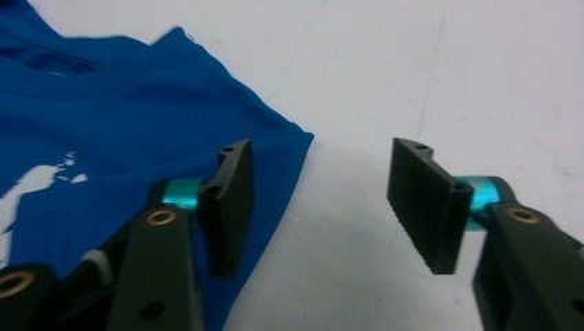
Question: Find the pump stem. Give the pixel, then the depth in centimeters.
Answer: I'd need a view that shows the pump stem, and this one doesn't.

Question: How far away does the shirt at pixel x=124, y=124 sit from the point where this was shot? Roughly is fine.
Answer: 14 centimetres

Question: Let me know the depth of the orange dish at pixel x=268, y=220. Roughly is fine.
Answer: This photo doesn't show any orange dish.

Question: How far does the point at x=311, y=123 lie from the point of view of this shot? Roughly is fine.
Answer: 14 centimetres

